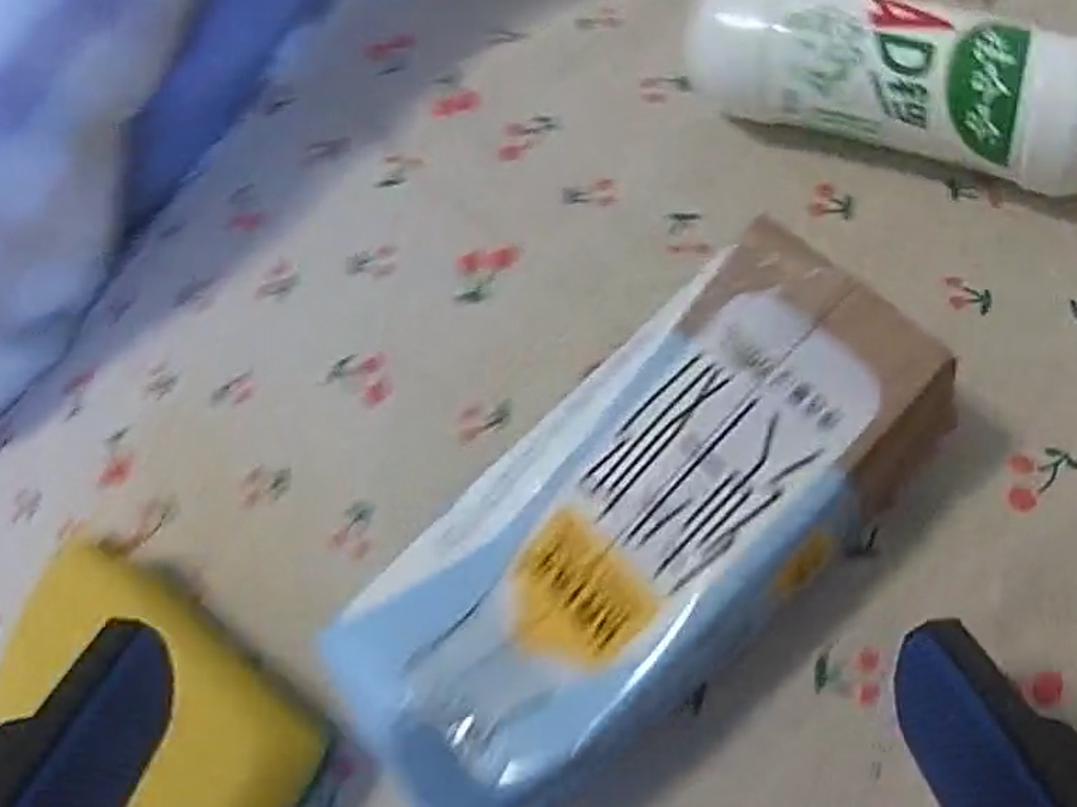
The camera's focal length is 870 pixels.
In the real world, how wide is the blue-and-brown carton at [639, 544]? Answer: 5.3 centimetres.
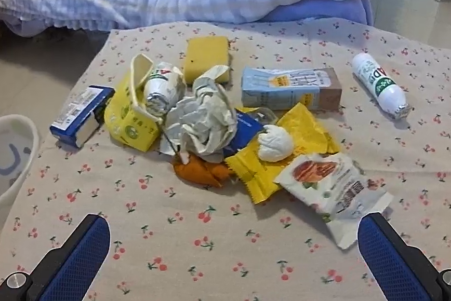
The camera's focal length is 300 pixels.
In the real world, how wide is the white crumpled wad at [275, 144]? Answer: 3.6 centimetres.
